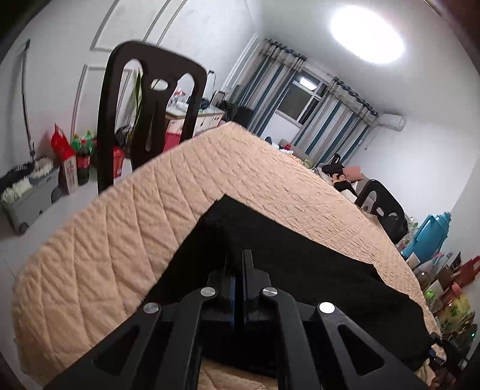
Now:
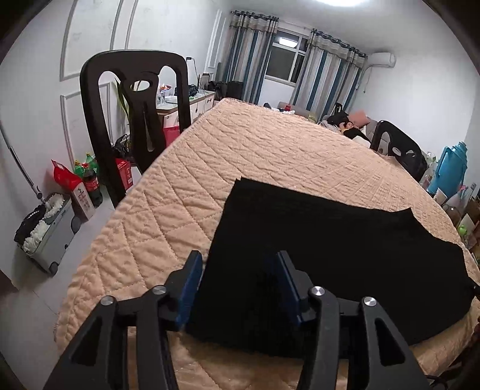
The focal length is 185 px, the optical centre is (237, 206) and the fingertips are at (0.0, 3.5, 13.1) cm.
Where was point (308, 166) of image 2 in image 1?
[287, 206]
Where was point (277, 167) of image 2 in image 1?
[258, 200]
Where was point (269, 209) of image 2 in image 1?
[239, 229]
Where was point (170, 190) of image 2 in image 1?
[156, 191]
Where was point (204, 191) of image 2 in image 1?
[185, 201]
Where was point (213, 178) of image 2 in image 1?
[196, 193]
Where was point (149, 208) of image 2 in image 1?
[133, 201]
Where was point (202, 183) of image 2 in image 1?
[185, 194]
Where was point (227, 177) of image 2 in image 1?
[209, 195]
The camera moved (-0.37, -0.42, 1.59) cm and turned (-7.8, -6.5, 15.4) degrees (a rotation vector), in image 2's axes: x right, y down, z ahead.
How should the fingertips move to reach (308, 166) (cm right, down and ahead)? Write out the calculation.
In image 1: (287, 206)
Lens distortion: small
With the camera's turn undone = (287, 206) rotated by (7.8, 6.5, -15.4) degrees = (306, 163)
Disparity in y = 163 - 166 = -3 px, too small to triangulate
Estimated depth ≈ 27.7 cm
Right of the camera ≈ 11.5 cm
Down from the camera ≈ -6.3 cm
Offset = (right, down, depth) - fingertips = (11.5, -6.3, 27.7) - (0.0, 3.5, 13.1) = (11.5, -9.8, 14.6) cm
Is that point where the fingertips would close? no
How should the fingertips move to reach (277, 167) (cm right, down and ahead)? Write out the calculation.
In image 1: (258, 200)
Lens distortion: small
With the camera's turn undone = (258, 200) rotated by (7.8, 6.5, -15.4) degrees = (274, 166)
Disparity in x = 274 - 277 = -3 px, too small to triangulate
Estimated depth ≈ 24.9 cm
Right of the camera ≈ 5.7 cm
Down from the camera ≈ -5.3 cm
Offset = (right, down, depth) - fingertips = (5.7, -5.3, 24.9) - (0.0, 3.5, 13.1) = (5.7, -8.8, 11.8) cm
Is that point where the fingertips would close? no
